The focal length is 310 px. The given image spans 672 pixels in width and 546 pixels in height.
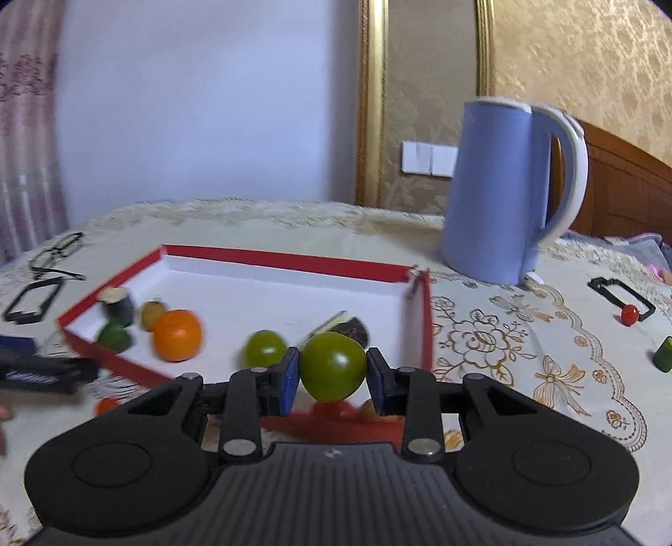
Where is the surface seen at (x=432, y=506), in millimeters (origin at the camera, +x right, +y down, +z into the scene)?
(17, 37, 40)

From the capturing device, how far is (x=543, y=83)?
721mm

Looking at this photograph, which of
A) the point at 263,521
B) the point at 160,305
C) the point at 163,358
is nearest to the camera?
the point at 263,521

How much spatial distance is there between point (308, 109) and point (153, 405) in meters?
0.949

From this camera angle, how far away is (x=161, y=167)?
3.011ft

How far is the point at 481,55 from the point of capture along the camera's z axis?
0.664m

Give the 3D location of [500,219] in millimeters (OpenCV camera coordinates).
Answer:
(199, -72, 328)

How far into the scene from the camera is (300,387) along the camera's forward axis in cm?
20.8

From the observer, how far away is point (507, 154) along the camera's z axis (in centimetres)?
29.8

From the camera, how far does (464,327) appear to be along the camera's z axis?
0.275 m

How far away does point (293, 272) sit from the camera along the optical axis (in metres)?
0.330

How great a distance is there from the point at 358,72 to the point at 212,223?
0.571m

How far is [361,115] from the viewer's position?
767 mm

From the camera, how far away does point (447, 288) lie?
1.134 ft

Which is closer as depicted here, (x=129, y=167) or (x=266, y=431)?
(x=266, y=431)

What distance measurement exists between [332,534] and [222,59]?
43.08 inches

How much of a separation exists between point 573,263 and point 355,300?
16.38 inches

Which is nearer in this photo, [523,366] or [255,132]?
[523,366]

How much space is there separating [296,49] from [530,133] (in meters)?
0.791

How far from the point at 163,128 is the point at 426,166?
857 millimetres

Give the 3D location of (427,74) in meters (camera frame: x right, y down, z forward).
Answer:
(0.271, -0.575, 0.717)

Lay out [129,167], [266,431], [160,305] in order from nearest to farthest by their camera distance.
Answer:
[266,431]
[160,305]
[129,167]

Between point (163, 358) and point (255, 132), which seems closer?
point (163, 358)
